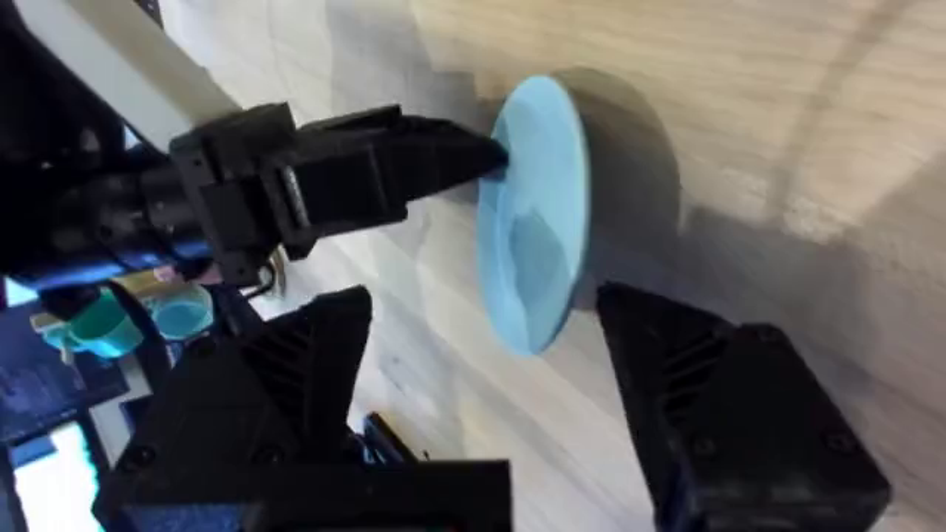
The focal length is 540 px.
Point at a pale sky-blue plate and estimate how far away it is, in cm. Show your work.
Location: (534, 216)
Opposite edges: (533, 77), (533, 353)
Span in pixels = 353 - 77 = 276 px
True span ≈ 11.2 cm
Distance = focal length * true span / span in pixels = 540 * 11.2 / 276 = 21.9 cm
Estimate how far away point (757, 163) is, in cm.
17.8
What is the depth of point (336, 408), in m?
0.14
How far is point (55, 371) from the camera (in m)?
1.63
